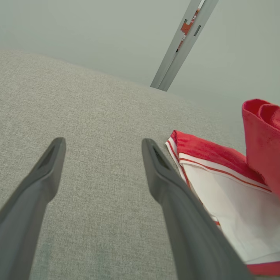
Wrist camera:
Between the spot at pixel column 43, row 239 and the post seen at column 176, row 41, the distance is 0.715 m.
The distance of the spot at pixel column 272, row 108 from the spot at pixel column 218, row 14 is about 0.563 m.
The range from the camera to the post seen at column 176, row 41 is 0.681 m.
The camera sees the spot at pixel column 218, row 14 at a depth of 0.642 m.
Comparing how far the spot at pixel column 78, row 159 and the spot at pixel column 53, row 68 are from the camera, the farther is the spot at pixel column 53, row 68.
The estimated depth of the spot at pixel column 135, row 196 from the camera is 0.215 m.
